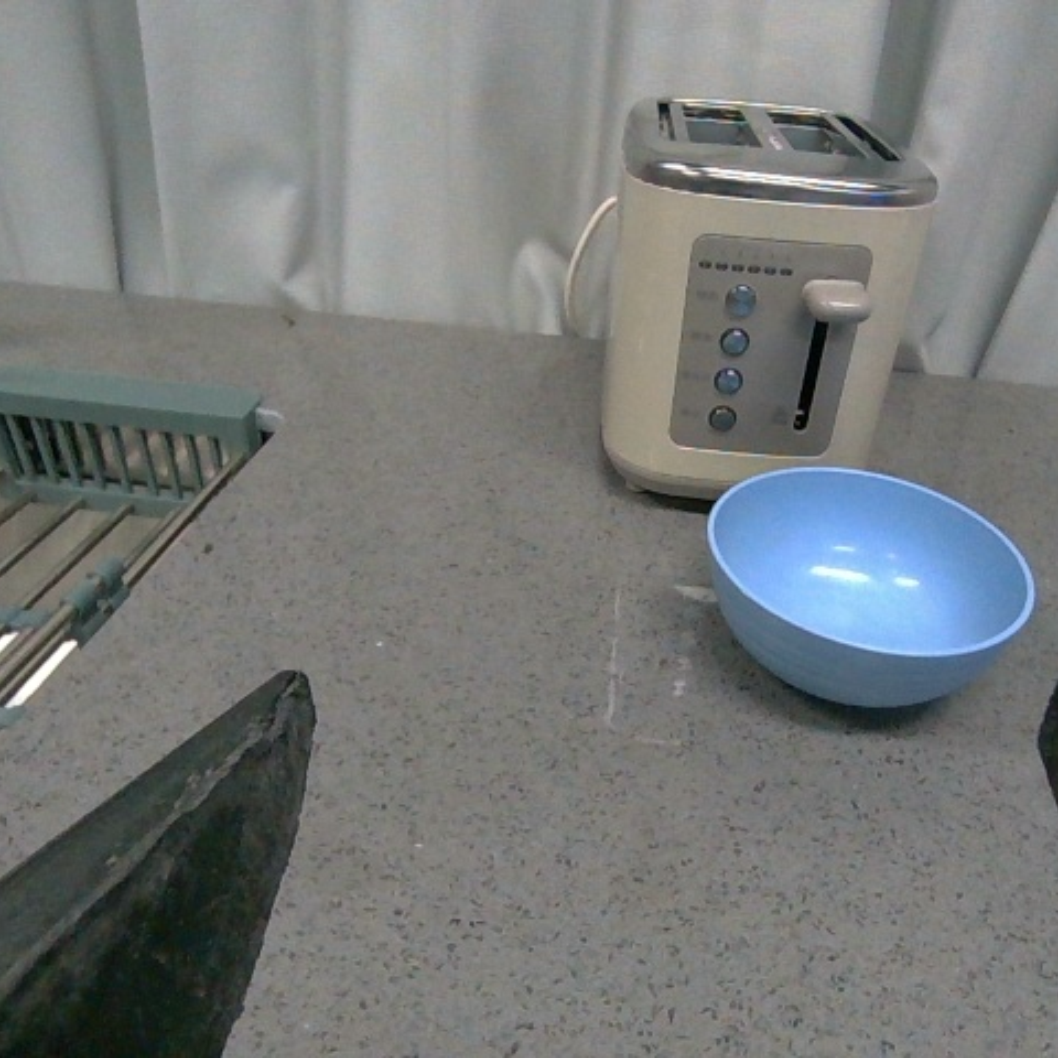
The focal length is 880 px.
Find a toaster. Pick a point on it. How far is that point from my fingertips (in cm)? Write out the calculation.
Where the fingertips would meet: pixel (676, 702), depth ≈ 10.2 cm
Toaster: pixel (772, 221), depth ≈ 40.2 cm
Ahead = object depth - fingertip depth = 40.2 - 10.2 = 30.0 cm
Right of the fingertips ≈ 7.4 cm
Down from the fingertips ≈ -16.6 cm
Distance = √(ahead² + right² + down²) = √(30.0² + 7.4² + (-16.6)²) = 35.1 cm
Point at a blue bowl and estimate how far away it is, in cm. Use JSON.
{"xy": [869, 589], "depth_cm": 42.9}
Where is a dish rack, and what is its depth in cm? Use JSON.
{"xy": [82, 472], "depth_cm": 62.7}
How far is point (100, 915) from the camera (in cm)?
6.4
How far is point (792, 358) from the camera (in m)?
0.44
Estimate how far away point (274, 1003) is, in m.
0.26
